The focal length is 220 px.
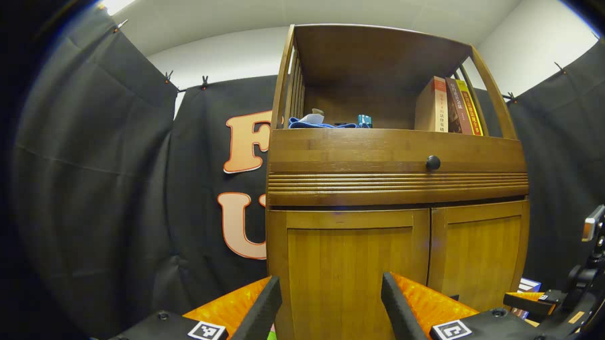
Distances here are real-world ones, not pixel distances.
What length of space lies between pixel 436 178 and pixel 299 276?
0.976 feet

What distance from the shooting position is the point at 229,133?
3.042 ft

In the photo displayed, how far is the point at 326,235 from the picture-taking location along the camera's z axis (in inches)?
12.73

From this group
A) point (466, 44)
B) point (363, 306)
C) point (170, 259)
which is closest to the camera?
point (363, 306)

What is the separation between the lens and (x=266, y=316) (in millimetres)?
101

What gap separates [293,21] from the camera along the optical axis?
5.452ft

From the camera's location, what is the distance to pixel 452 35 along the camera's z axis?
4.579 feet

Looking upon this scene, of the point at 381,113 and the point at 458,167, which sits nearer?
the point at 458,167

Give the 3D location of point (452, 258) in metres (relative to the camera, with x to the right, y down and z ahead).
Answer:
(0.260, 0.177, 0.278)

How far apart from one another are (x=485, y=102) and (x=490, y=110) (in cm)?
5.7

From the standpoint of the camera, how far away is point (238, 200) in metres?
0.828

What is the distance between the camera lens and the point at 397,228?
311 mm

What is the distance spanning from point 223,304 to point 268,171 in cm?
28.3

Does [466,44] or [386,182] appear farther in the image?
[466,44]

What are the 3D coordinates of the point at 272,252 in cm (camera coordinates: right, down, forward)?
(-5.2, 15.2, 32.5)

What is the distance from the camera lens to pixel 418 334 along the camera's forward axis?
5.6cm

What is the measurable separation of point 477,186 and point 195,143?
107.6cm

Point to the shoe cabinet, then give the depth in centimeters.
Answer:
(397,171), 32.4 centimeters
